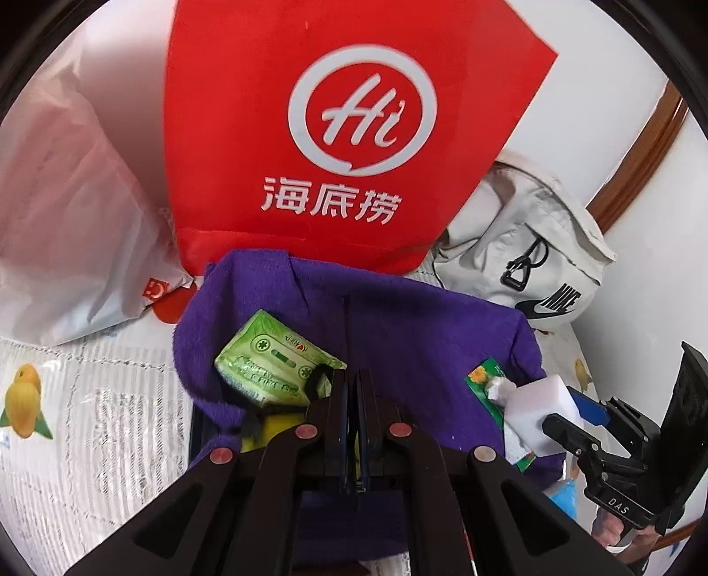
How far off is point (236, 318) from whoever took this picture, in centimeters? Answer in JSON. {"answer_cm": 18.3}
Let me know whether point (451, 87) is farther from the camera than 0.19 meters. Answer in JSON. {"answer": false}
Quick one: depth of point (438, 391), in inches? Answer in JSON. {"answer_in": 9.0}
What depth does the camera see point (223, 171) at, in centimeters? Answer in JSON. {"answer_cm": 13.7}
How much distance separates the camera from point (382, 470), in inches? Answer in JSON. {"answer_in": 2.5}
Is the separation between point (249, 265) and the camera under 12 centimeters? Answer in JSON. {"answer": false}
